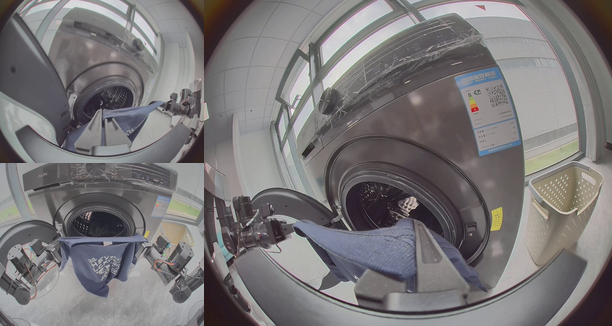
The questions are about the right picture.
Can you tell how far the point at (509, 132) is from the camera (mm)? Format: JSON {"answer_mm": 110}
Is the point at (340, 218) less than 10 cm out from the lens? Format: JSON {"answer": false}
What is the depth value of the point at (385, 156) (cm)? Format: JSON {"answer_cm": 19.1}
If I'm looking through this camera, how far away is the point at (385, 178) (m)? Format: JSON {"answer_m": 0.199}
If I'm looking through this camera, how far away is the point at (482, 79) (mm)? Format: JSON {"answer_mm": 103}
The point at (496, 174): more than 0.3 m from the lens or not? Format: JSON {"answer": false}
